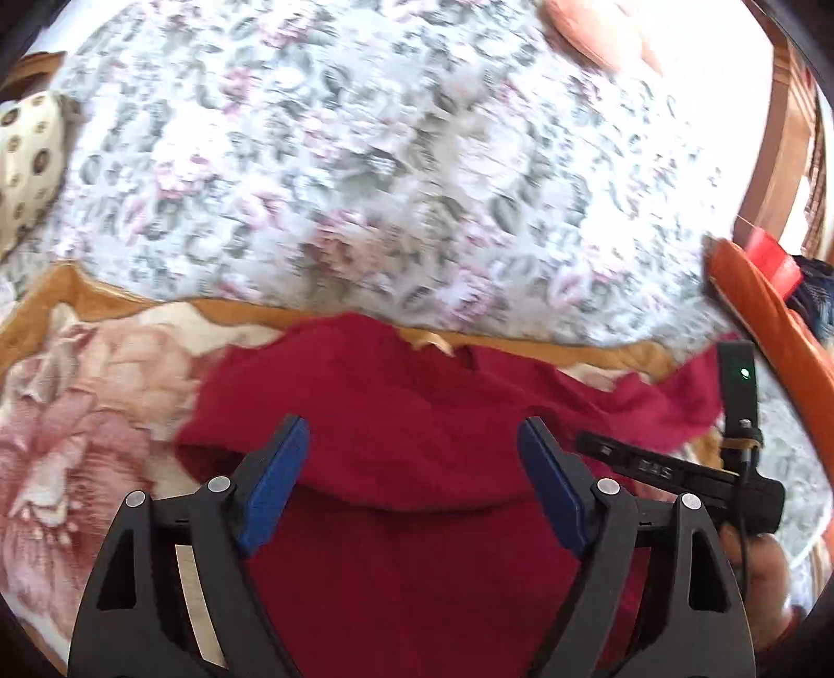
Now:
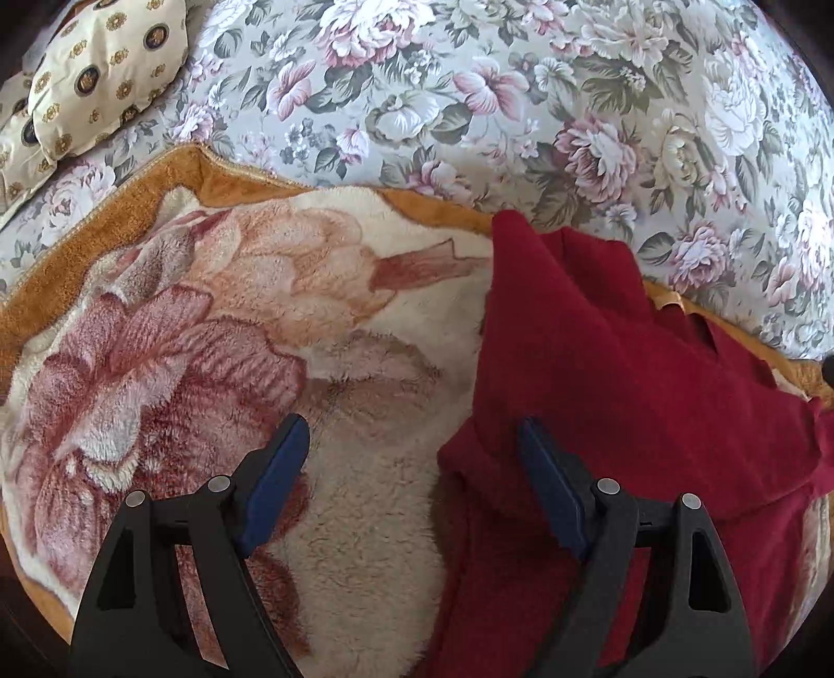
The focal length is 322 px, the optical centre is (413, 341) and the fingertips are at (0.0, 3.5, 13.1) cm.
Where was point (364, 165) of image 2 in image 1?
[186, 281]
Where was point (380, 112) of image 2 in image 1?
[192, 238]
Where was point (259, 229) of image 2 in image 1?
[119, 343]
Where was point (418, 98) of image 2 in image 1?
[215, 224]
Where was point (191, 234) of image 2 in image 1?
[75, 348]
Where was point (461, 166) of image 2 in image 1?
[248, 274]
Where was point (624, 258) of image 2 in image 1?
[361, 324]
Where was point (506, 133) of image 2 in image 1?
[276, 242]
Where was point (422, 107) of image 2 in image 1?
[219, 230]
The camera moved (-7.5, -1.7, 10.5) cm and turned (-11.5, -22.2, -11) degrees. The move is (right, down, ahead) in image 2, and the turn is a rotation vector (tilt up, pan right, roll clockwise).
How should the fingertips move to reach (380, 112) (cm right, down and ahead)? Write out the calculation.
Match in image 1: (192, 238)
Lens distortion: too large to triangulate
Depth ≈ 23.9 cm
Right of the camera ≈ -3.0 cm
Down from the camera ≈ -21.0 cm
Offset = (right, down, depth) - fingertips = (-3.0, -21.0, 23.9) - (0.0, 3.5, 13.1) = (-3.0, -24.5, 10.8) cm
Would closing now pinch that exact spot? no
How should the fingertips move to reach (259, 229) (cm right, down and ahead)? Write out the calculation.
Match in image 1: (119, 343)
Lens distortion: too large to triangulate
Depth ≈ 22.3 cm
Right of the camera ≈ -12.2 cm
Down from the camera ≈ -8.9 cm
Offset = (right, down, depth) - fingertips = (-12.2, -8.9, 22.3) - (0.0, 3.5, 13.1) = (-12.2, -12.4, 9.2) cm
Would closing now pinch that exact spot? no
